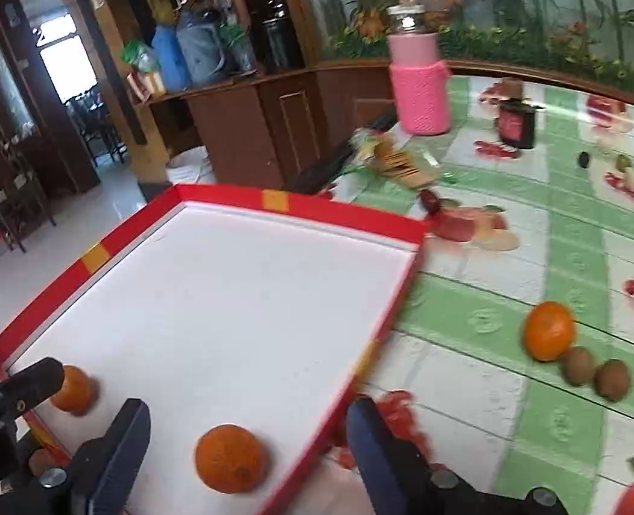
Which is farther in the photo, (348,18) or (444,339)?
(348,18)

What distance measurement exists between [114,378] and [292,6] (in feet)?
4.805

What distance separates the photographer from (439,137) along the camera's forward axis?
0.485 meters

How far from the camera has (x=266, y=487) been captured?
15.2 centimetres

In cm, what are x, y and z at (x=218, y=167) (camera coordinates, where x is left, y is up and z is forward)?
(46.5, 44.8, 174.3)

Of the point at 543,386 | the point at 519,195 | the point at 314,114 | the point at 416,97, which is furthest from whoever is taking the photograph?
the point at 314,114

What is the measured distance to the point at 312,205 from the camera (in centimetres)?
30.7

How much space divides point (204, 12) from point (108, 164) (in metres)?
2.917

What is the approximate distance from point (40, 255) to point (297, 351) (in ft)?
9.288

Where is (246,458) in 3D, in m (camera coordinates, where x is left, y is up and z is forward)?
(0.028, -0.086, 0.140)

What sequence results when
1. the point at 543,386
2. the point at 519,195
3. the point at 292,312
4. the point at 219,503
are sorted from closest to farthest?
the point at 219,503
the point at 543,386
the point at 292,312
the point at 519,195

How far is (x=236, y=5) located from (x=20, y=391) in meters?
1.626

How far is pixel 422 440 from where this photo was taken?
0.166 meters

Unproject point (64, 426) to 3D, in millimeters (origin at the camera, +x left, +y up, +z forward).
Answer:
(160, -106, 179)

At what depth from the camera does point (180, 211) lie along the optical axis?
0.374 meters

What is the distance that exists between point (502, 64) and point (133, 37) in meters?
1.755

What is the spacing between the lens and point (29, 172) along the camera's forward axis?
2.516 meters

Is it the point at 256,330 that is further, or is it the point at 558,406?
the point at 256,330

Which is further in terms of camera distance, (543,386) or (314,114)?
(314,114)

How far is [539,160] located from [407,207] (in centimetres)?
22.3

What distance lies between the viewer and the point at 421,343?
218 millimetres

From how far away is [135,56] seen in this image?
151.5 centimetres

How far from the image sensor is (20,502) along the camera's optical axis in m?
0.045
